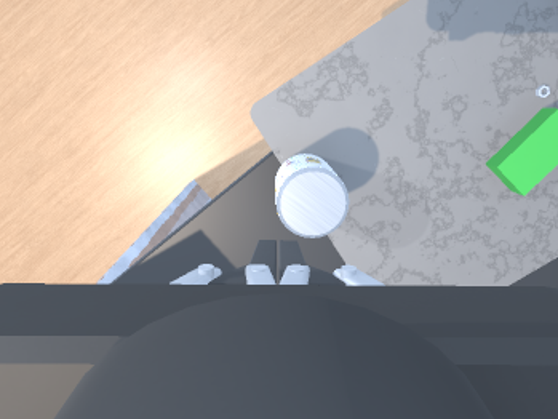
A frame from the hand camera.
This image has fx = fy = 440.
Distance from the block at (534,151) to the can at (310,197)? (Unit: cm) 28.7
What is the depth value of pixel (480,51)? (Unit: cm) 50.7
Which is at a greater distance from the camera, the can at (310,197) or the block at (534,151)? block
which one closer to camera, pixel (2,155) or pixel (496,18)? pixel (496,18)
depth of pixel (347,122)
(Unit: cm) 52.5
Which object has the greater depth, pixel (71,253) or pixel (541,200)? pixel (71,253)
How far does the camera sit from pixel (37,26)? (Unit: cm) 122.7
Checking: how far is pixel (480,51) from pixel (347,122)? (Unit: cm) 17.6
